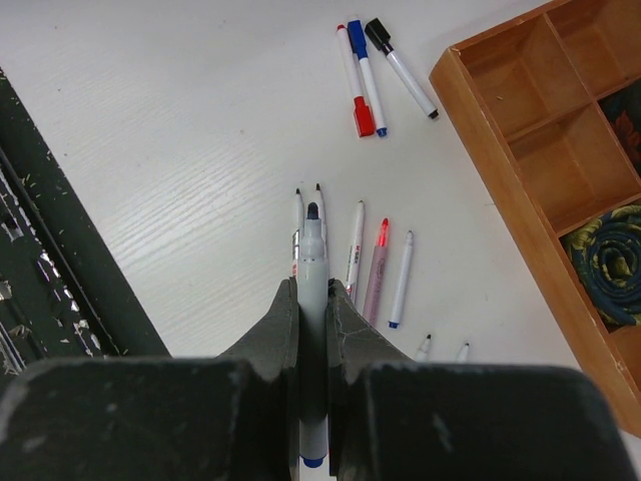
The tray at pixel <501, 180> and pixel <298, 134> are 17.6 cm apart.
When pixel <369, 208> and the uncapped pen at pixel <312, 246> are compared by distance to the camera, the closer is the uncapped pen at pixel <312, 246>.
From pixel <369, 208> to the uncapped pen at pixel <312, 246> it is 23.5 cm.
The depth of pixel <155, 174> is 33.8 cm.
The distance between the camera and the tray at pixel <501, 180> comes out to 32.2 cm.
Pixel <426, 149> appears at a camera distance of 34.9 cm.
